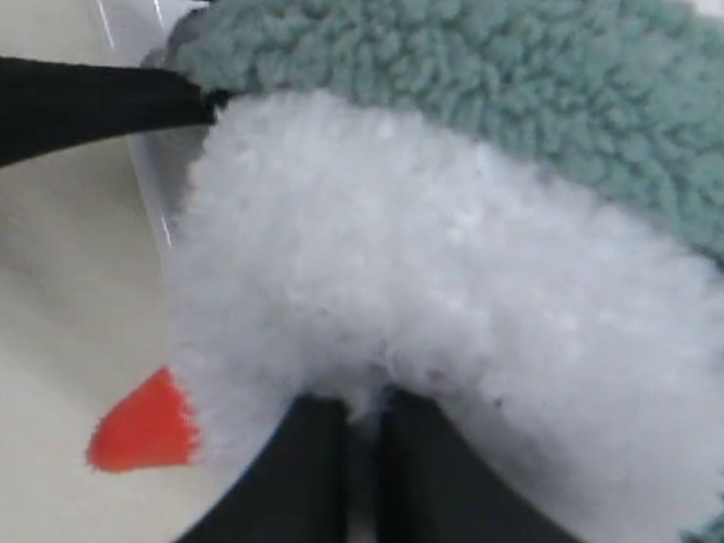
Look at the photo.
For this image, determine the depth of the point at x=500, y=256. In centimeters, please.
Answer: 10.7 cm
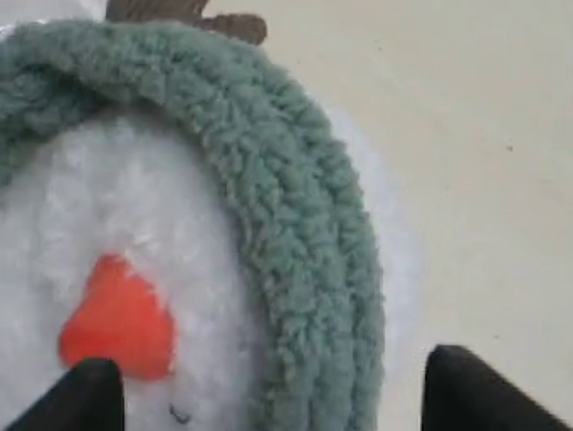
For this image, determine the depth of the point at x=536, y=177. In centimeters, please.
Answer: 44.7 cm
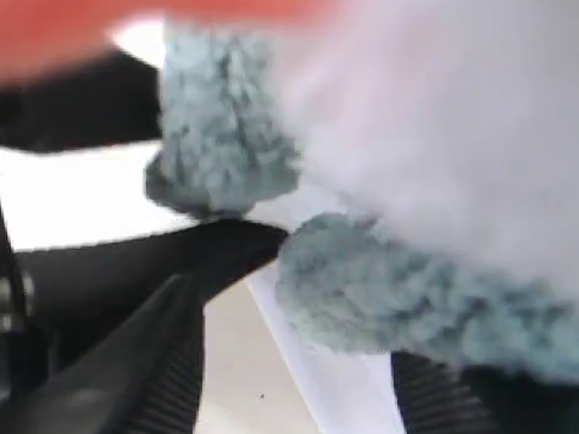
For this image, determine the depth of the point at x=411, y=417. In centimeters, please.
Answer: 11.0 cm
